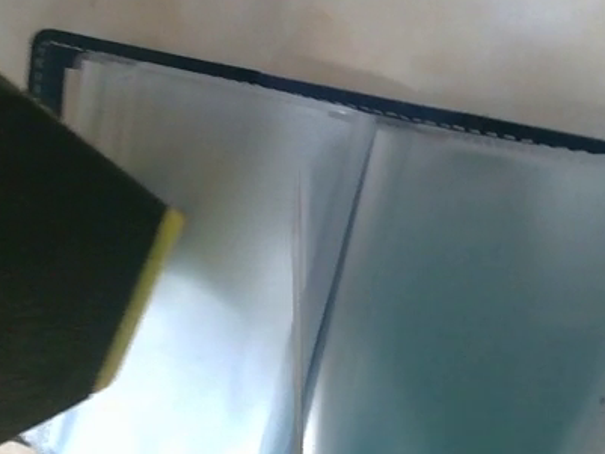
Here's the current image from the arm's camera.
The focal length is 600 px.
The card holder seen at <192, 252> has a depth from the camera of 139 mm.
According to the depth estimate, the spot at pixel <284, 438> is 136 mm from the camera.
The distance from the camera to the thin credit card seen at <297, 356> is 132 mm.
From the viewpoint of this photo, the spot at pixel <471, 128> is 119 mm away.
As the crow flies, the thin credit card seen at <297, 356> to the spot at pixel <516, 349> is 47 mm.
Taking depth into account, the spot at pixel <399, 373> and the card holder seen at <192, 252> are 55 mm apart.
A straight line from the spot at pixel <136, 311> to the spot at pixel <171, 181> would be 49 mm long.
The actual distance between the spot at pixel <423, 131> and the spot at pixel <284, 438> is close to 75 mm.
